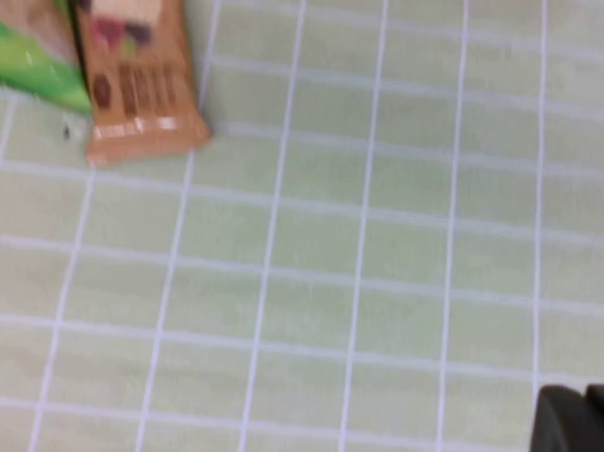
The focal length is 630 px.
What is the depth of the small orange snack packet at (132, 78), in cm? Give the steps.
Actual size: about 5.2 cm
Endpoints: (88, 82), (191, 73)
Size in pixels = sqrt((191 - 88)^2 + (82 - 73)^2) = 103 px
Depth = focal length * actual size / size in pixels = 630 * 5.2 / 103 = 31.8 cm
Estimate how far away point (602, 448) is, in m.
0.09
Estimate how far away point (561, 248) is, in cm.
34.5
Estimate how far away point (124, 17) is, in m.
0.34
